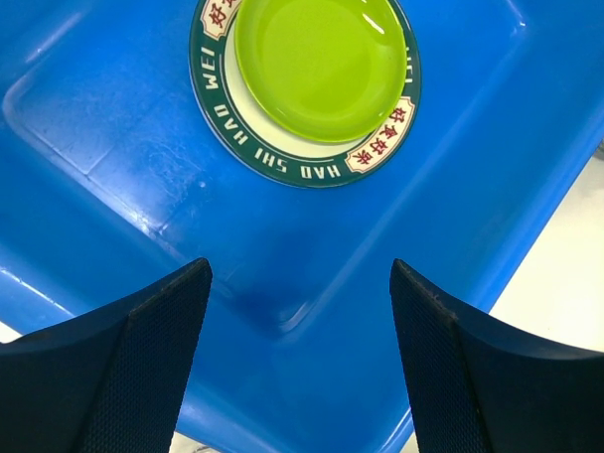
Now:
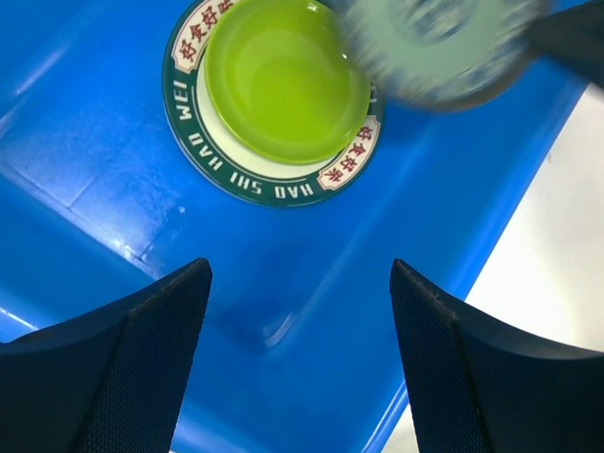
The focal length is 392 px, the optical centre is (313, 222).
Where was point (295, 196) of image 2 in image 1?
[321, 177]
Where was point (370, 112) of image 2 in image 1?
[404, 93]
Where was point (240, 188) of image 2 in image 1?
[265, 165]
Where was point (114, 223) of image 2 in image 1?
[132, 194]
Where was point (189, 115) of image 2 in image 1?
[215, 85]
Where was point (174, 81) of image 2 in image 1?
[201, 48]
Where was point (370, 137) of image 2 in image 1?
[402, 119]
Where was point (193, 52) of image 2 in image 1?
[223, 17]
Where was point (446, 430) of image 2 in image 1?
on the gripper
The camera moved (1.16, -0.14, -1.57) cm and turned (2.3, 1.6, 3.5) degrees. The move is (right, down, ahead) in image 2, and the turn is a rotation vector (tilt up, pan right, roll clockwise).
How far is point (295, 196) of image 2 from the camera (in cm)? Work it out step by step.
Match in image 1: (321, 177)
Lens distortion: small
Without the rotation = (321, 177) rotated by (-2.3, -1.6, -3.5) degrees = (308, 193)
Disparity in x = 308 - 295 = 13 px
Pixels from centre = 308 - 313 = -5 px
Depth = (focal length * move right - pixels from centre * move ahead) / disparity = (392 * 1.16 - (-5) * (-1.57)) / 13 = (454.72 - 7.85) / 13 = 446.87 / 13 = 34.4 cm
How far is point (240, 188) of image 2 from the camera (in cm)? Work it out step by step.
Match in image 1: (265, 165)
Lens distortion: small
Without the rotation = (265, 165) rotated by (-2.3, -1.6, -3.5) degrees = (251, 184)
Disparity in x = 251 - 240 = 11 px
Pixels from centre = 251 - 313 = -62 px
Depth = (focal length * move right - pixels from centre * move ahead) / disparity = (392 * 1.16 - (-62) * (-1.57)) / 11 = (454.72 - 97.34) / 11 = 357.38 / 11 = 32.5 cm
